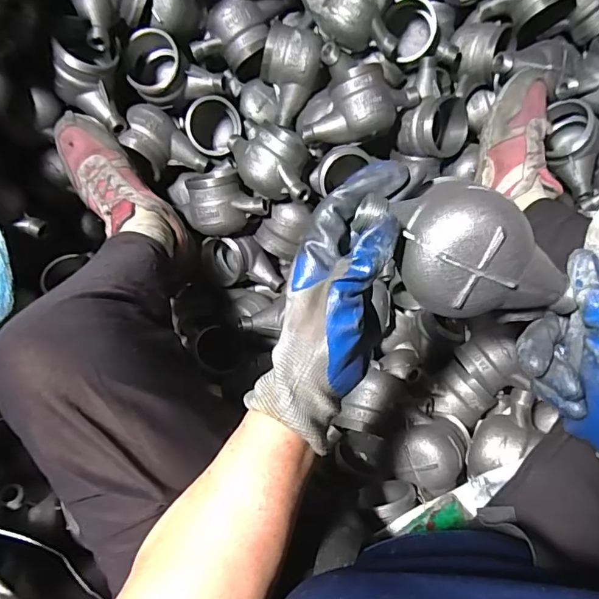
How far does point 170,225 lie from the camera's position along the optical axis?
2.075ft

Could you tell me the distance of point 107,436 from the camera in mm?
285

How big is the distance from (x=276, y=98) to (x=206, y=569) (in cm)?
64.7

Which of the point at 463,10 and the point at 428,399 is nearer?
the point at 428,399

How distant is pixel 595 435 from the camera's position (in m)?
0.30

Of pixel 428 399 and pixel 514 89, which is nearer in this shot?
pixel 428 399

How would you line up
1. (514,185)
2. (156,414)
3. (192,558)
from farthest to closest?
(514,185), (156,414), (192,558)

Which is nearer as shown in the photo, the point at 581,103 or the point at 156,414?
the point at 156,414

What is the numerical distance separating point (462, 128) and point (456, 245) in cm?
48.4

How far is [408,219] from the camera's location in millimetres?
297

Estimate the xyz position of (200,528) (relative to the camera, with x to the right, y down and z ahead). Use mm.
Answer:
(-61, 142, 272)

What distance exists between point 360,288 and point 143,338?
0.16m

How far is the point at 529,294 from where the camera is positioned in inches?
11.64

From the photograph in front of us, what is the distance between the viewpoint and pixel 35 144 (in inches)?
25.00

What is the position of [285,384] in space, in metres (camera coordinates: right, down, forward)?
(-0.009, 0.053, 0.281)

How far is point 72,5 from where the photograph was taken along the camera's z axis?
0.59 meters

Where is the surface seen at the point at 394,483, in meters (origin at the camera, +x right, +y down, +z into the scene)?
(0.114, 0.222, 0.534)

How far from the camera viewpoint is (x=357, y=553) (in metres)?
0.33

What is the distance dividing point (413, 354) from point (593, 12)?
533mm

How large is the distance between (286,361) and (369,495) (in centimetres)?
30.5

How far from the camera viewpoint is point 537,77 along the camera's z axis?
24.61 inches

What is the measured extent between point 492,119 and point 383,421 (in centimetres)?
42.8

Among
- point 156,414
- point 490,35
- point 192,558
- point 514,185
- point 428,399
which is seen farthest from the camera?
point 490,35
